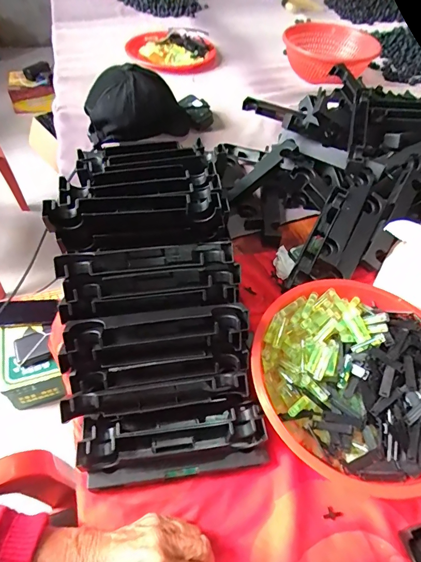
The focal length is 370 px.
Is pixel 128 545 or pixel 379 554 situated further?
pixel 379 554

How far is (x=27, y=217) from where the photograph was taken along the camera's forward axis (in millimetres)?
1565

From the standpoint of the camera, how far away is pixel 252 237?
2.179ft

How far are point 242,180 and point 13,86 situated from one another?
1.89m

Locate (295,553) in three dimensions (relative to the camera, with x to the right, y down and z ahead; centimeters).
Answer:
(8.5, 27.1, 36.7)

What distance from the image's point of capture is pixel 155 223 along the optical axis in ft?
1.45

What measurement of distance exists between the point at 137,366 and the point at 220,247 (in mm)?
167

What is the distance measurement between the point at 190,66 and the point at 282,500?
3.625 feet

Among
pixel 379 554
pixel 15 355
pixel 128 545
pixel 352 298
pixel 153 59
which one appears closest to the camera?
pixel 128 545

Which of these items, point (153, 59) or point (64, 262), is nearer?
point (64, 262)

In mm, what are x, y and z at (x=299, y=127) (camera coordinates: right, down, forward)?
(157, -270, 650)

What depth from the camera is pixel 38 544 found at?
1.112 feet

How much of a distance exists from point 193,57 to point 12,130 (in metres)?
1.60

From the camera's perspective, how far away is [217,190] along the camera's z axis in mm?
454

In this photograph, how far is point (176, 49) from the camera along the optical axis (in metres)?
1.12

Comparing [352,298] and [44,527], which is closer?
[44,527]

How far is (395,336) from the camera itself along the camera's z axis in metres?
0.45

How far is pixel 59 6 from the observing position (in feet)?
4.49

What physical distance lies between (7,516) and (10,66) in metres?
2.68

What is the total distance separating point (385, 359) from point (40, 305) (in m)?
0.93

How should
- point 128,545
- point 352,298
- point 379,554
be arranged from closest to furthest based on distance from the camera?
point 128,545
point 379,554
point 352,298

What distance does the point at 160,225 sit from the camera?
0.44 meters

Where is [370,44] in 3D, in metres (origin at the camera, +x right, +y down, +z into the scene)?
(0.446, -0.660, 1.031)
